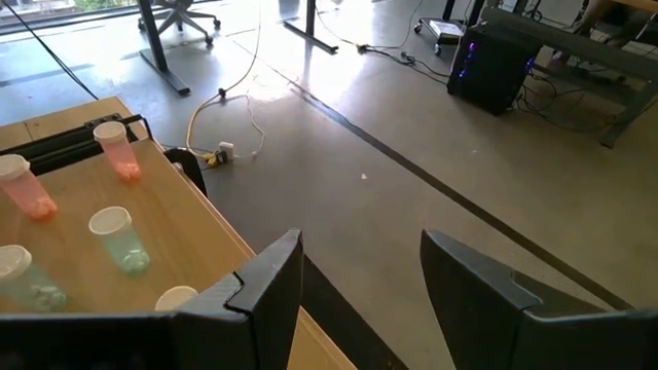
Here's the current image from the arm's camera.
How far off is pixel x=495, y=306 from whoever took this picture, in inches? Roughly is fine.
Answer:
Roughly 3in.
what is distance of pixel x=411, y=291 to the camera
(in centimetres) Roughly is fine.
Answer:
Roughly 137cm.
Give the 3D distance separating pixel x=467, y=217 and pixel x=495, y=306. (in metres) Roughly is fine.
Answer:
Straight line: 1.75m.
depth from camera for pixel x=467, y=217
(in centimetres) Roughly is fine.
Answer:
Looks like 169cm.
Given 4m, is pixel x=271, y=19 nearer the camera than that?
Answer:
Yes
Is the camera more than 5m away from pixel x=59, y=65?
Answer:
No
